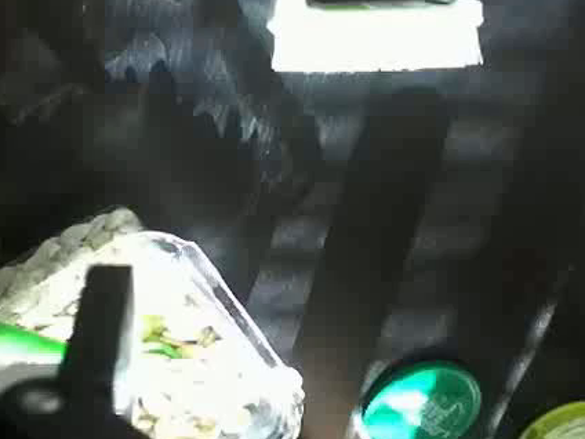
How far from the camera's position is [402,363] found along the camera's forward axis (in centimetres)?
69.0

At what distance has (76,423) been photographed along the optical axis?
0.11 meters

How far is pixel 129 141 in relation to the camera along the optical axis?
0.52 m

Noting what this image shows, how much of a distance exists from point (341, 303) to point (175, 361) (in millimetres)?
117

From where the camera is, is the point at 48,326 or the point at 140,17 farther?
the point at 48,326

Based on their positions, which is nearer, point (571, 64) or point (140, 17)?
point (140, 17)

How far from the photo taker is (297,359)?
0.66m

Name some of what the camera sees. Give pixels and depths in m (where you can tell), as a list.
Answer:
- white brush (375, 39): 0.514 m
- green lid (422, 409): 0.716 m
- clear food tub (215, 351)

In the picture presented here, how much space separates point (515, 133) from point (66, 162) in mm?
260

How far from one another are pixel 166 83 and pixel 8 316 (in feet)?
0.49

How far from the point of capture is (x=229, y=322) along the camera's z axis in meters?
0.57

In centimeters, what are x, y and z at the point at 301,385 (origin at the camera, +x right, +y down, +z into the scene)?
(0.5, 10.0, 61.7)

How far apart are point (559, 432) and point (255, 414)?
10.33 inches

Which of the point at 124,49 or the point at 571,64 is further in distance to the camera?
the point at 571,64

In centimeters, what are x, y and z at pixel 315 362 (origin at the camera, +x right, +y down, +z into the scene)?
(1.4, 9.2, 66.4)

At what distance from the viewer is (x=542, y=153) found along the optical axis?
2.016 ft

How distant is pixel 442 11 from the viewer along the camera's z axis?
0.52 metres

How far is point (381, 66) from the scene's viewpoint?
20.55 inches
